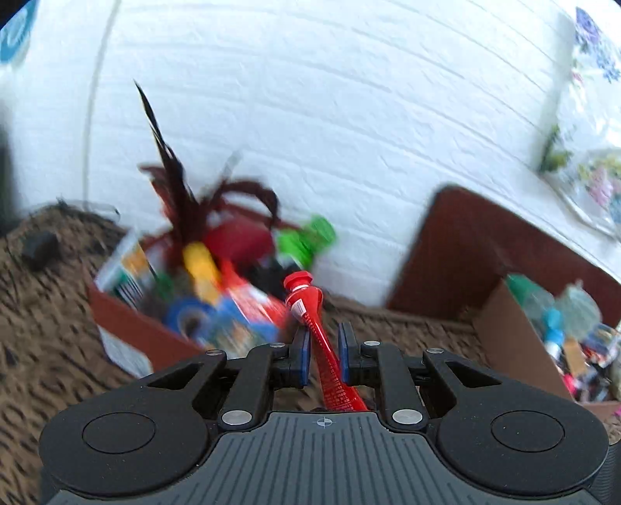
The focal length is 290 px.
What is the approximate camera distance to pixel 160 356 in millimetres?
219

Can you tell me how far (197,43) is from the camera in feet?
1.069

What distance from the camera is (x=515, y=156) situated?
15.94 inches

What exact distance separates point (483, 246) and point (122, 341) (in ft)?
1.825

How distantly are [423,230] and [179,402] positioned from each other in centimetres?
46.3

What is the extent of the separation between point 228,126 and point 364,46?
0.790 feet

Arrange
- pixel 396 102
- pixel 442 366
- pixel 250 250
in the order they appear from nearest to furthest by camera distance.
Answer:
pixel 442 366
pixel 250 250
pixel 396 102

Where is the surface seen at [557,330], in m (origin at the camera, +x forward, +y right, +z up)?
(0.344, 0.380, -0.107)

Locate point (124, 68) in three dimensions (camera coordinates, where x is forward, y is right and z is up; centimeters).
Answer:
(32.9, -34.5, 34.2)

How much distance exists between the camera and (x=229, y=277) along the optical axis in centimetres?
29.1

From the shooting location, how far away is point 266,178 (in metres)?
0.442

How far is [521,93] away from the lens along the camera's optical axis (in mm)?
346

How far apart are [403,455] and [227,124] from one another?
1.518ft

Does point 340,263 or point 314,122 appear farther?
point 340,263

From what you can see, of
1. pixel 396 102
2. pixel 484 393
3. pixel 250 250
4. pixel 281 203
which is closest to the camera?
pixel 484 393

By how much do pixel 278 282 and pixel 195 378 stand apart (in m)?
0.238

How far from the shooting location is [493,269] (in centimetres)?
49.2

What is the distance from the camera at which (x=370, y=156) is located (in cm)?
42.3

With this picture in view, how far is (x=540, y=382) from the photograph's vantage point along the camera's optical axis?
1.032 feet

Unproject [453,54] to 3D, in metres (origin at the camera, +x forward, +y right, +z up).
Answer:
(0.331, 0.204, 0.326)

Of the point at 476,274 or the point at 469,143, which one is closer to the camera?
the point at 469,143

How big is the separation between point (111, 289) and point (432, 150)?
0.467 m

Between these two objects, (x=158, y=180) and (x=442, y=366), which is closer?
(x=442, y=366)
